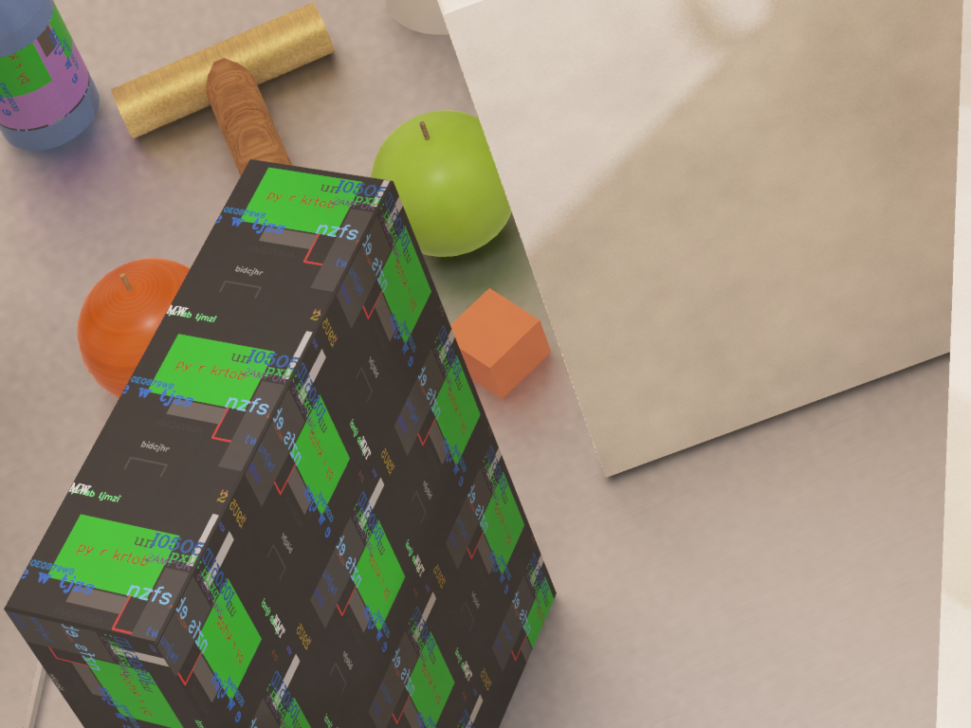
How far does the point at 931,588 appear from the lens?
3.762 feet

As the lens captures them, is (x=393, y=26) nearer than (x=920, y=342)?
No

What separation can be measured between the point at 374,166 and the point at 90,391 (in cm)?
17.0

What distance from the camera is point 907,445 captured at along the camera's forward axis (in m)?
1.192

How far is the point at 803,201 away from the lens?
1.118m

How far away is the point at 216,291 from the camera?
0.971m

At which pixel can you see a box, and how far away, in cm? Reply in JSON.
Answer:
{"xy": [292, 495], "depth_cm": 95.4}

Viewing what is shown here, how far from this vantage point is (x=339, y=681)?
1011 mm

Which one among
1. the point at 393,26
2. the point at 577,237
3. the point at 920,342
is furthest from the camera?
the point at 393,26

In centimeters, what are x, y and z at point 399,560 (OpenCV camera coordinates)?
(-3.2, 7.2, 104.0)

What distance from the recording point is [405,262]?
1.004m

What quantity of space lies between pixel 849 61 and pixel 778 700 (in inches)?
10.16

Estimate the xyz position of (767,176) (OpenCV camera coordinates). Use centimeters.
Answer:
(11.0, -7.3, 110.2)

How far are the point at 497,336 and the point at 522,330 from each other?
1.1cm

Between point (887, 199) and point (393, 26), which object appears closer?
point (887, 199)

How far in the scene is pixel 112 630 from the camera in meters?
0.893

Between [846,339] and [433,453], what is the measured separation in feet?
0.732

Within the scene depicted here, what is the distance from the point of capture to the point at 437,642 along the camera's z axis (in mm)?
1084
